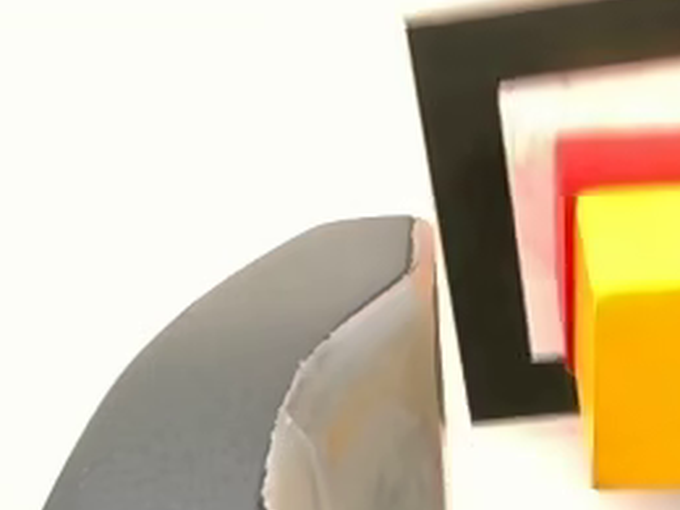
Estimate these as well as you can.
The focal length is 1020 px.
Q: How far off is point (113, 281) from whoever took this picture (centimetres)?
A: 26.1 cm
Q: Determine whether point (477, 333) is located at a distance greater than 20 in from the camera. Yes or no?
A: no
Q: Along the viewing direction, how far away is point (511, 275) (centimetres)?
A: 24.6 cm
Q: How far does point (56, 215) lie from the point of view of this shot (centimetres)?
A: 25.5 cm
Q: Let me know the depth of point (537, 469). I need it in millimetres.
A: 269 mm
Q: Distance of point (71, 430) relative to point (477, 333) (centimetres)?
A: 11.5 cm
